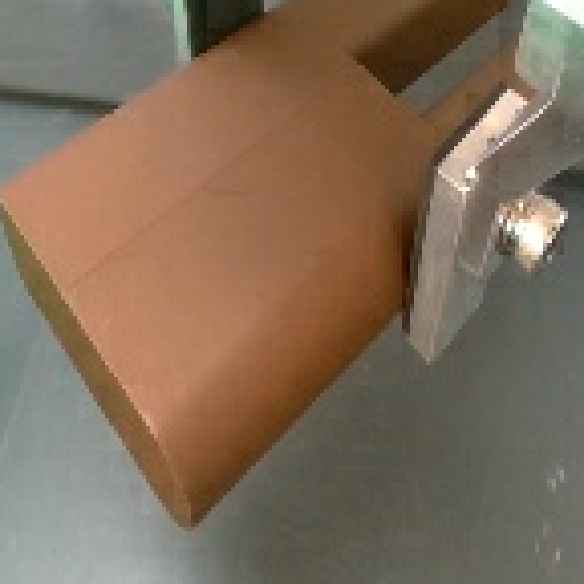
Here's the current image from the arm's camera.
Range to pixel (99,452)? Maybe 22.6 cm.
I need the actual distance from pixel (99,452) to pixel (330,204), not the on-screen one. Straight line: 13.7 cm.
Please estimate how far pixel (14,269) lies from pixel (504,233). approx 21.5 cm
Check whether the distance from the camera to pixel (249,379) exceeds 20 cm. No
